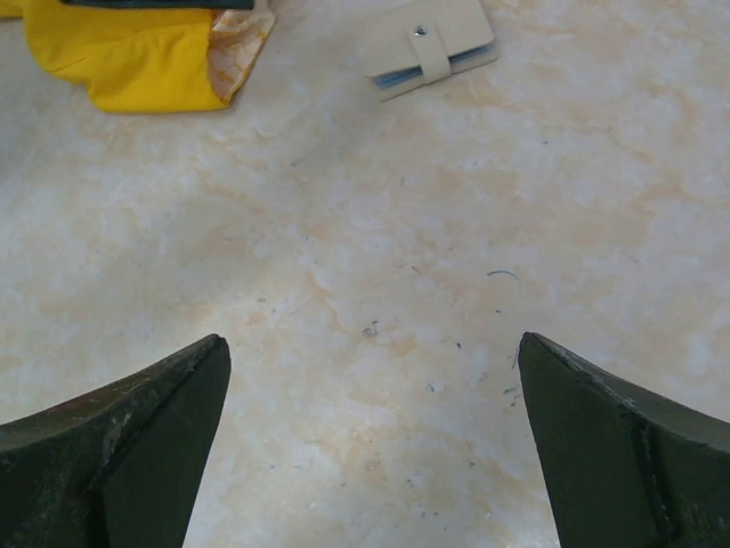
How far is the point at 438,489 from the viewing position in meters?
0.306

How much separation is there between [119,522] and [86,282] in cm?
37.7

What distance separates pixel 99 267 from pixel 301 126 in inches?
8.03

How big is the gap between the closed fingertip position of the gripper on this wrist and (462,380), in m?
0.192

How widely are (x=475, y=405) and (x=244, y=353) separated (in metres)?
0.168

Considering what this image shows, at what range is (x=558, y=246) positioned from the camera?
13.30 inches

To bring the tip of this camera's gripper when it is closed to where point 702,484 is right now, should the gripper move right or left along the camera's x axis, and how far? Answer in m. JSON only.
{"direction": "right", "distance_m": 0.042}

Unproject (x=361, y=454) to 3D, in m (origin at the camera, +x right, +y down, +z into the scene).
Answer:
(-0.002, 0.119, 0.323)

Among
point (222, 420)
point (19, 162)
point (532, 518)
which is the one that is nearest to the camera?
point (532, 518)

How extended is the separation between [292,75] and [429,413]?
0.307m

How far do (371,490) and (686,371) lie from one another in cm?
21.2

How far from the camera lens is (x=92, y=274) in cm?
41.4

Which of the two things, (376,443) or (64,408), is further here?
(376,443)

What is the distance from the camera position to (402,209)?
372 mm

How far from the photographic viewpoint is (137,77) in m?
0.448

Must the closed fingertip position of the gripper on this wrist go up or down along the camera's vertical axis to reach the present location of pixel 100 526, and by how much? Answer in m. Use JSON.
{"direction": "down", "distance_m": 0.020}

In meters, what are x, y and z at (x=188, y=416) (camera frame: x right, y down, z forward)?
(-0.041, 0.033, 0.117)

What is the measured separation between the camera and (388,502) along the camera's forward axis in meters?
0.310

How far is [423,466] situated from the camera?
12.29 inches

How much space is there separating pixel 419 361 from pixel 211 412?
0.707ft

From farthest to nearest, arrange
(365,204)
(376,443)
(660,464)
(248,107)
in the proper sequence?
1. (248,107)
2. (365,204)
3. (376,443)
4. (660,464)

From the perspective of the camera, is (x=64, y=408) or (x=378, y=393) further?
(x=378, y=393)

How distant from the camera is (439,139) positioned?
15.11 inches

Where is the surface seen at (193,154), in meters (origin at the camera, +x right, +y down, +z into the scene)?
(-0.147, -0.102, 0.431)

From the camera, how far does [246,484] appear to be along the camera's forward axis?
33.4 centimetres

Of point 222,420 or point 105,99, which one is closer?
point 222,420

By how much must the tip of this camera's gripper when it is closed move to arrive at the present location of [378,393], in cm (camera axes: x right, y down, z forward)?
(0.6, 5.9, 18.4)
